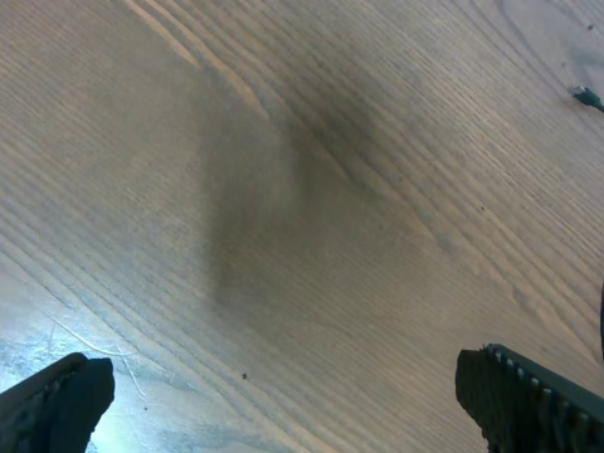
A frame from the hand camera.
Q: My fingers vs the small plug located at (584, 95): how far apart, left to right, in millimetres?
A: Estimate: 281 millimetres to the right.
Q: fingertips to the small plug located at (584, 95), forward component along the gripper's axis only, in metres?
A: The small plug located at (584, 95): 0.325 metres.
